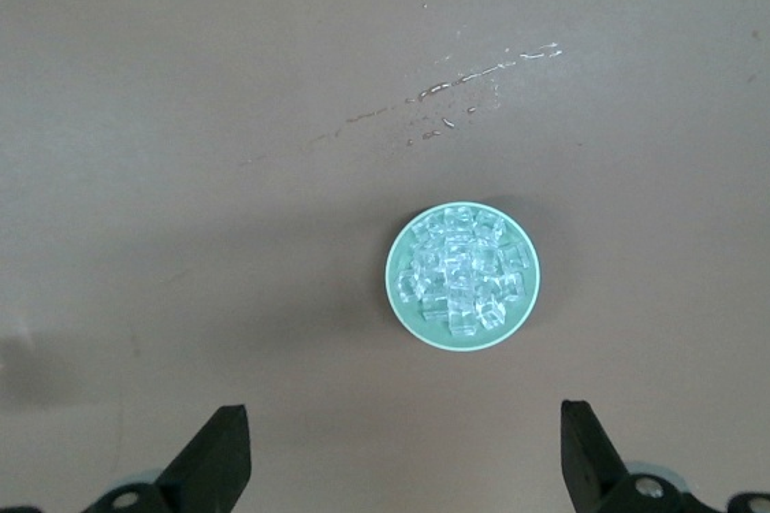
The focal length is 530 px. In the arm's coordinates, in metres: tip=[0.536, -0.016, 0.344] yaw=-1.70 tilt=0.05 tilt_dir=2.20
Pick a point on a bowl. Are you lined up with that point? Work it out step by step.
Bowl: pixel (393, 278)
Where the gripper would land: (438, 234)
Error right in the picture ~ -0.040 m
Error up in the picture ~ -0.037 m
Picture right, in the arm's axes = (cos(yaw), sin(yaw)) = (cos(-1.70), sin(-1.70)) = (-0.129, -0.992)
Picture up, in the arm's axes = (-sin(yaw), cos(yaw)) = (0.992, -0.129)
Move = error right * picture right + error up * picture up = -0.040 * (-0.129, -0.992) + (-0.037) * (0.992, -0.129) = (-0.032, 0.044) m
New position = tip + move = (0.536, -0.016) + (-0.032, 0.044) = (0.504, 0.028) m
Distance to move = sqrt((-0.032)**2 + 0.044**2) = 0.054 m
Lined up (within 0.02 m)? 0.054 >= 0.02, so no
